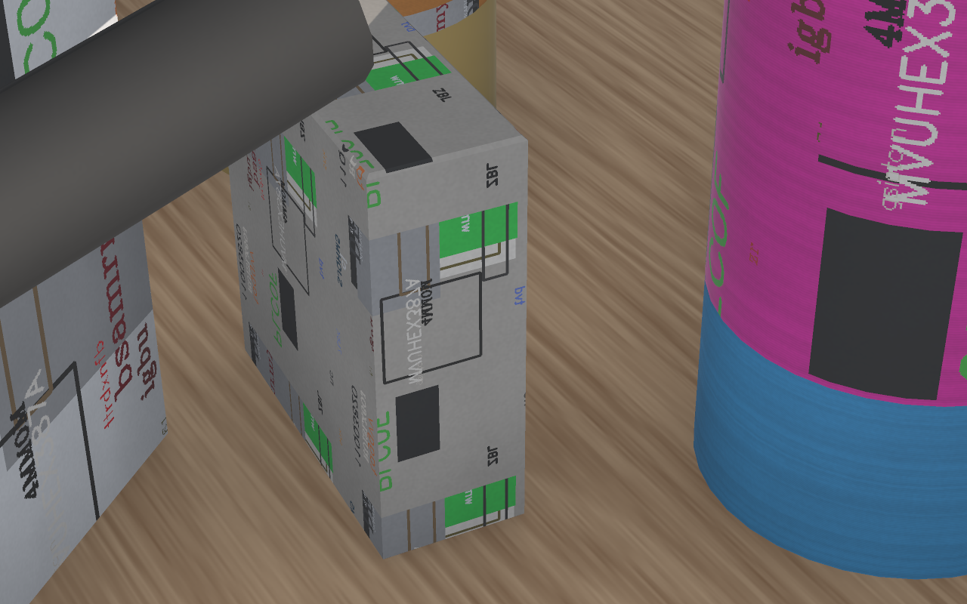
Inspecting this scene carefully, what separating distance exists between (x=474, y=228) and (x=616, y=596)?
0.07 m

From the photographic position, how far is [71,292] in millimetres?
348

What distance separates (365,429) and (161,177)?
0.13 metres

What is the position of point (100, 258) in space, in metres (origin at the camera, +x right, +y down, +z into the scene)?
(-0.069, -0.008, 0.355)

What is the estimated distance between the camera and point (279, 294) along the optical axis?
1.260ft

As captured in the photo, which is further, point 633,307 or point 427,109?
point 633,307

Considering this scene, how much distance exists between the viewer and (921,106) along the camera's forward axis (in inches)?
12.10

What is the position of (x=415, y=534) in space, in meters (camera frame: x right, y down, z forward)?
(-0.013, 0.043, 0.366)

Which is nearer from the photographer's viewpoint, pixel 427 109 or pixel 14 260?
pixel 14 260

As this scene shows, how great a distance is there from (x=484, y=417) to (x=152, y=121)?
0.14m

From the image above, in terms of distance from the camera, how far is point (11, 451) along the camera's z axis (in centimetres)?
33.9

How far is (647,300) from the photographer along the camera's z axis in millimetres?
436

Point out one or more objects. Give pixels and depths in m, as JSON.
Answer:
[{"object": "box", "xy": [395, 291], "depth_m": 0.333}]

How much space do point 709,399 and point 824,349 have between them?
4.0 centimetres

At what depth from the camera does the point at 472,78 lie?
472mm

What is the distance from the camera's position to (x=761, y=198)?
336 millimetres

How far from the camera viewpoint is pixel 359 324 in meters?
0.34

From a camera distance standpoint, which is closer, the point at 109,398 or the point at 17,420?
the point at 17,420
